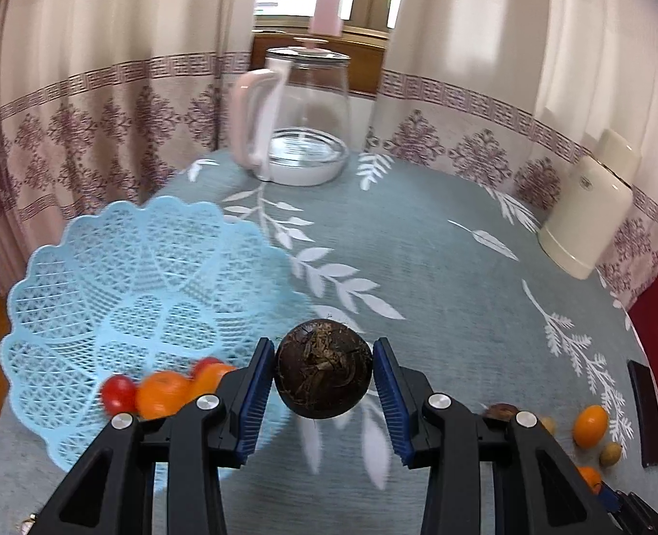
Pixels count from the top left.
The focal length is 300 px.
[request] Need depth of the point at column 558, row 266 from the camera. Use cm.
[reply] 37.6 centimeters.
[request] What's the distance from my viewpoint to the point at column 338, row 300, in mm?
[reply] 258 millimeters.
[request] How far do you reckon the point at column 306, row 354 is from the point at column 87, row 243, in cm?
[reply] 20.8 centimeters.
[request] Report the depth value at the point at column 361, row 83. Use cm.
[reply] 51.0 centimeters.
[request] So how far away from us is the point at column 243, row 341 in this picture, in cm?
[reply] 20.7 centimeters.
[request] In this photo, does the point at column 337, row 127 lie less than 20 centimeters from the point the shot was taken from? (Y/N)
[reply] N.
